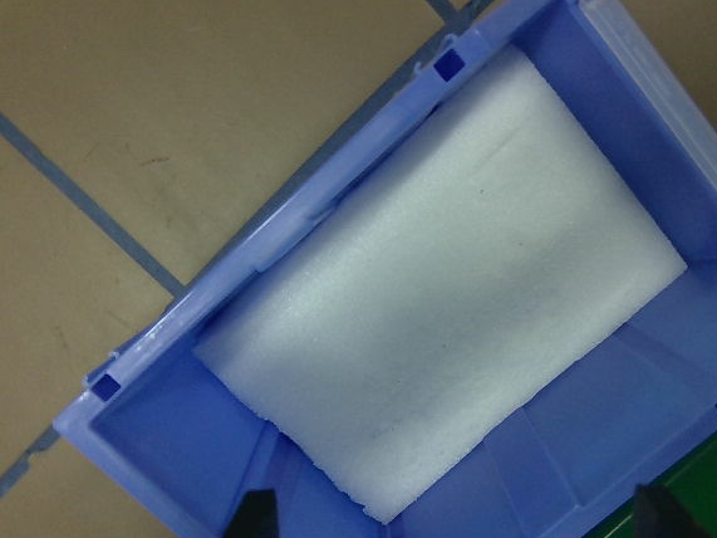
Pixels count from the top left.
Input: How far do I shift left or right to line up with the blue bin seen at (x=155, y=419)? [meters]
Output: 0.134 m to the left.
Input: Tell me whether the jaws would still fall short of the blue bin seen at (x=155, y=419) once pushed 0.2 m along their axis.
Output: no
